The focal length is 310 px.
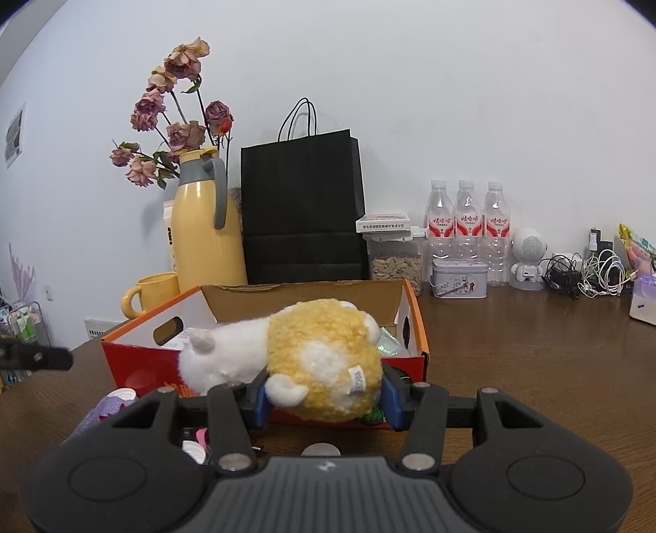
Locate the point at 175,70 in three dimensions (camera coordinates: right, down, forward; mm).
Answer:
(-270, -362, 433)

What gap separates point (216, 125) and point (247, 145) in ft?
0.595

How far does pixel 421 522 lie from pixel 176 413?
0.228 feet

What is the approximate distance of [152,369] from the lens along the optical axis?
25.6 centimetres

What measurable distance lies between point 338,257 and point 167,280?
1.128 feet

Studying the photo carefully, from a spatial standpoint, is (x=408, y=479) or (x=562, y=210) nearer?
(x=408, y=479)

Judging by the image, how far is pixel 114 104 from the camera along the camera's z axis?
2.684 feet

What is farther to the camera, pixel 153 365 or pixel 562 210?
pixel 562 210

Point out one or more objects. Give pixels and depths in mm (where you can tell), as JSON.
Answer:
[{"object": "tin", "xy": [458, 282], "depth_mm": 544}, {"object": "seed jar", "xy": [394, 262], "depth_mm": 576}, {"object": "open red cardboard box", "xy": [134, 366], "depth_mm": 261}, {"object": "tissue box", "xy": [646, 299]}]

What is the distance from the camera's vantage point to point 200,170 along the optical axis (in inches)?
20.77

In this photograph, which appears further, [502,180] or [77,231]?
[77,231]

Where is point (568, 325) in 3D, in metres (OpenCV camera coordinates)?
(0.376, 0.082, 0.376)

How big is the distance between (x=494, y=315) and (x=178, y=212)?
0.581 m

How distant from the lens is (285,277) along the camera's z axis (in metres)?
0.653

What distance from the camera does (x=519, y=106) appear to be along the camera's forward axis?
1.813 ft

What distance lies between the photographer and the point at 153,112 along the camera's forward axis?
1.740ft

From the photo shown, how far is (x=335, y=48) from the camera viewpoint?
62.8 centimetres

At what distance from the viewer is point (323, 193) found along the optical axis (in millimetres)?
603
